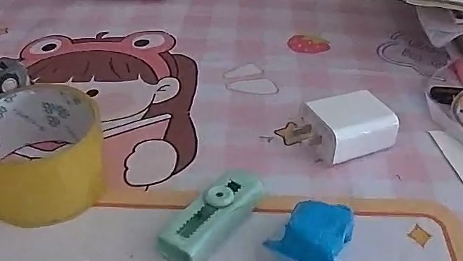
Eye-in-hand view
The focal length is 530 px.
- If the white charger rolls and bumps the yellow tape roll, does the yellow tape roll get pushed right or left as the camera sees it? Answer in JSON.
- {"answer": "left"}
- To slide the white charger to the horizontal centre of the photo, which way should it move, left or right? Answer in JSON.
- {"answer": "left"}
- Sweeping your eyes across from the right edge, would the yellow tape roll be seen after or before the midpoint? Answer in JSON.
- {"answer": "after"}
